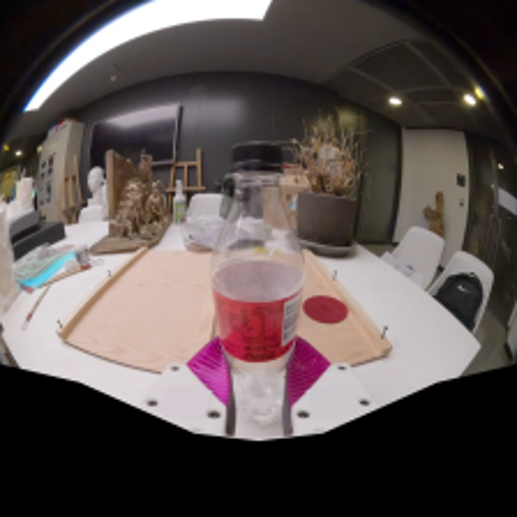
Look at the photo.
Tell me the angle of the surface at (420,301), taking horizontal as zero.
About 0°.
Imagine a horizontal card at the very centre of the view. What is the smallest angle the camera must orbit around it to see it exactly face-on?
About 68°.
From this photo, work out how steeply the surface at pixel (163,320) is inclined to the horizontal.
About 1°.
